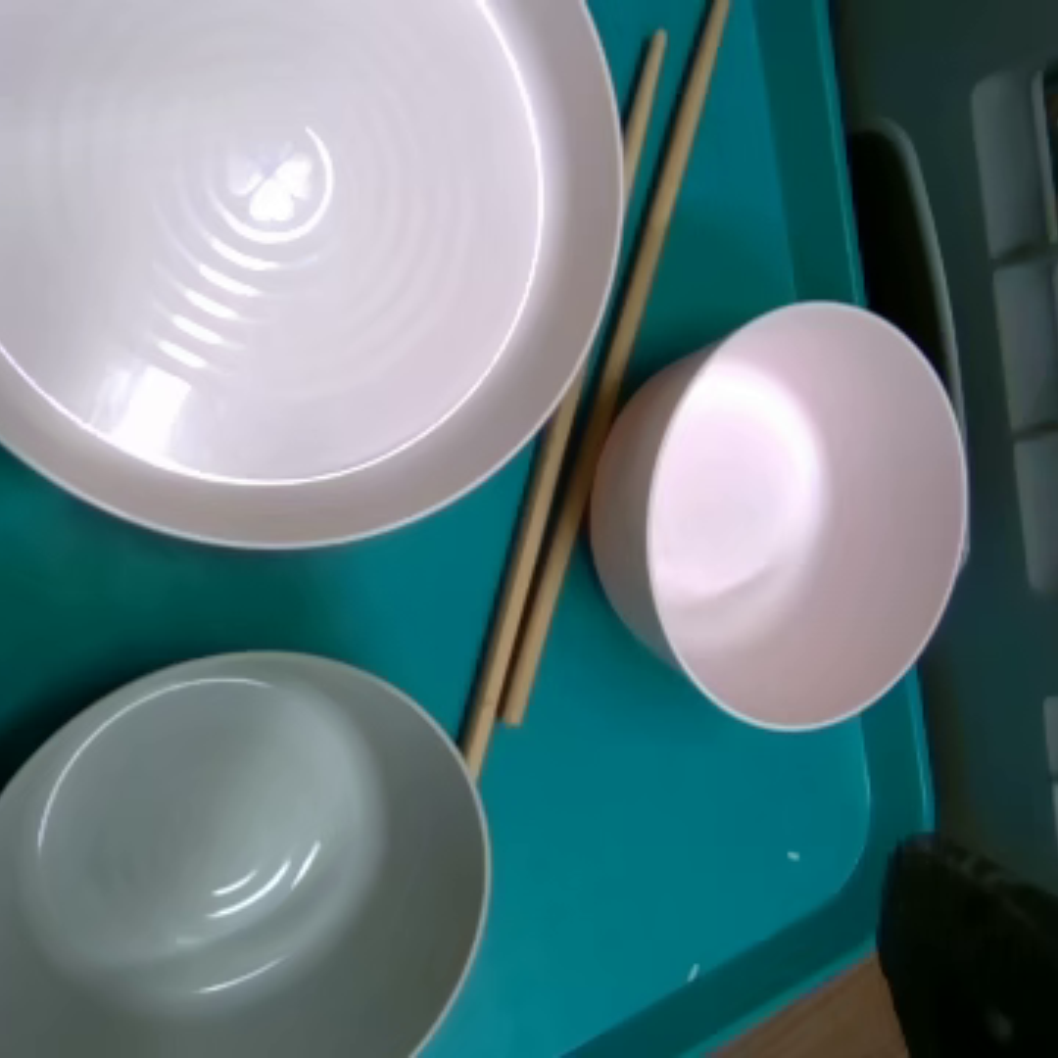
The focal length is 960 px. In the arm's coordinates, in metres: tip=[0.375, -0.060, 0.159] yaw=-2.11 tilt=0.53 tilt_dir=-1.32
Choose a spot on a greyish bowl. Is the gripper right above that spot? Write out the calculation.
Greyish bowl: at (242, 865)
Going straight down, the gripper lands at: (190, 607)
Offset right in the image ≈ 0.012 m
Offset up in the image ≈ -0.071 m
Image right, in the arm's axes = (cos(yaw), sin(yaw)) = (cos(-2.11), sin(-2.11)) = (-0.513, -0.858)
Image up, in the arm's axes = (-sin(yaw), cos(yaw)) = (0.858, -0.513)
Move = offset right × image right + offset up × image up = 0.012 × (-0.513, -0.858) + (-0.071) × (0.858, -0.513) = (-0.067, 0.026) m
Goal = tip + move = (0.375, -0.060) + (-0.067, 0.026) = (0.308, -0.034) m
Length of the move = √((-0.067)² + 0.026²) = 0.072 m
Lined up (within 0.02 m)? 0.072 ≥ 0.02, so no
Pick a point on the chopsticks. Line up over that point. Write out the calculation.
Chopsticks: at (603, 412)
Going straight down, the gripper lands at: (190, 607)
Offset right in the image ≈ 0.121 m
Offset up in the image ≈ 0.053 m
Image right, in the arm's axes = (cos(yaw), sin(yaw)) = (cos(-2.11), sin(-2.11)) = (-0.513, -0.858)
Image up, in the arm's axes = (-sin(yaw), cos(yaw)) = (0.858, -0.513)
Move = offset right × image right + offset up × image up = 0.121 × (-0.513, -0.858) + 0.053 × (0.858, -0.513) = (-0.017, -0.131) m
Goal = tip + move = (0.375, -0.060) + (-0.017, -0.131) = (0.358, -0.191) m
Length of the move = √((-0.017)² + (-0.131)²) = 0.132 m
Lined up already (within 0.02 m)? 0.132 ≥ 0.02, so no
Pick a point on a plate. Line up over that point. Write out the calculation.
Plate: at (230, 239)
Going straight down, the gripper lands at: (190, 607)
Offset right in the image ≈ 0.010 m
Offset up in the image ≈ 0.094 m
Image right, in the arm's axes = (cos(yaw), sin(yaw)) = (cos(-2.11), sin(-2.11)) = (-0.513, -0.858)
Image up, in the arm's axes = (-sin(yaw), cos(yaw)) = (0.858, -0.513)
Move = offset right × image right + offset up × image up = 0.010 × (-0.513, -0.858) + 0.094 × (0.858, -0.513) = (0.076, -0.057) m
Goal = tip + move = (0.375, -0.060) + (0.076, -0.057) = (0.451, -0.117) m
Length of the move = √(0.076² + (-0.057)²) = 0.095 m
Lined up already (within 0.02 m)? 0.095 ≥ 0.02, so no
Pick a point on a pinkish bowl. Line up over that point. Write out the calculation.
Pinkish bowl: at (786, 515)
Going straight down, the gripper lands at: (190, 607)
Offset right in the image ≈ 0.192 m
Offset up in the image ≈ 0.020 m
Image right, in the arm's axes = (cos(yaw), sin(yaw)) = (cos(-2.11), sin(-2.11)) = (-0.513, -0.858)
Image up, in the arm's axes = (-sin(yaw), cos(yaw)) = (0.858, -0.513)
Move = offset right × image right + offset up × image up = 0.192 × (-0.513, -0.858) + 0.020 × (0.858, -0.513) = (-0.081, -0.175) m
Goal = tip + move = (0.375, -0.060) + (-0.081, -0.175) = (0.294, -0.235) m
Length of the move = √((-0.081)² + (-0.175)²) = 0.193 m
Lined up already (within 0.02 m)? 0.193 ≥ 0.02, so no
